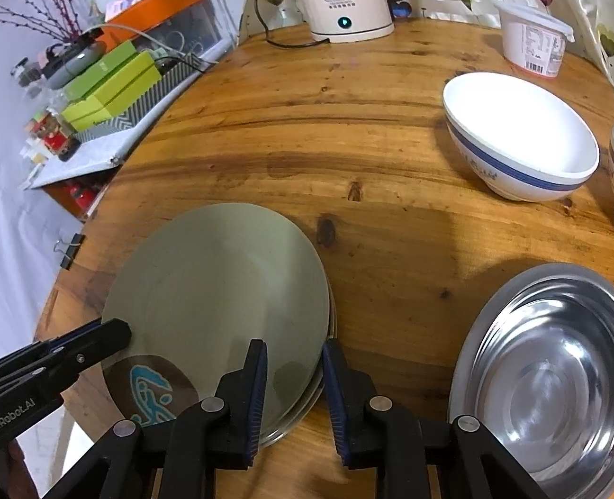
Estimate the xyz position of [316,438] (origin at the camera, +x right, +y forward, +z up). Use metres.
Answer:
(0.006, 0.129, -0.098)

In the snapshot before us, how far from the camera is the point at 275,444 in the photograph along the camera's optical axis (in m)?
0.132

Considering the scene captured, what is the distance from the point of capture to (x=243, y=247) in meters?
0.167

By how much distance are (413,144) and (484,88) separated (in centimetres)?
7.9

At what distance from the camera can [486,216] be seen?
16.9cm

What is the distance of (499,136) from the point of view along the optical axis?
0.129 metres

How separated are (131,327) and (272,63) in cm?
41.6

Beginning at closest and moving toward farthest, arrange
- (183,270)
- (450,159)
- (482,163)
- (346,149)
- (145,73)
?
1. (482,163)
2. (183,270)
3. (450,159)
4. (346,149)
5. (145,73)

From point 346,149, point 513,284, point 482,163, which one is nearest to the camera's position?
point 513,284

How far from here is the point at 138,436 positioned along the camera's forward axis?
0.179 feet

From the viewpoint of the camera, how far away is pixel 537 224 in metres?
0.155

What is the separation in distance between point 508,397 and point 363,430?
0.335 ft

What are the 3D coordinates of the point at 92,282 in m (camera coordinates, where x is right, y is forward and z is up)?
(-0.223, 0.242, -0.030)

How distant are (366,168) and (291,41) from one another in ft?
1.287

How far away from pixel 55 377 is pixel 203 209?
0.442 ft

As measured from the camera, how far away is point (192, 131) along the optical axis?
1.079 ft

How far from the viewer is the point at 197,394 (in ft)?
0.436

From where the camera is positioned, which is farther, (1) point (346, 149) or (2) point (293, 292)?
(1) point (346, 149)

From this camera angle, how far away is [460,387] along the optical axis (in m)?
0.093

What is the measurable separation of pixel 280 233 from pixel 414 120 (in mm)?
176

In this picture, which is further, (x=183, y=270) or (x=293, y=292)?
(x=183, y=270)

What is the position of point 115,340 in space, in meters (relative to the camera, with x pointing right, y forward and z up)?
(-0.114, 0.141, -0.053)

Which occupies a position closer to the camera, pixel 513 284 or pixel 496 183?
pixel 513 284
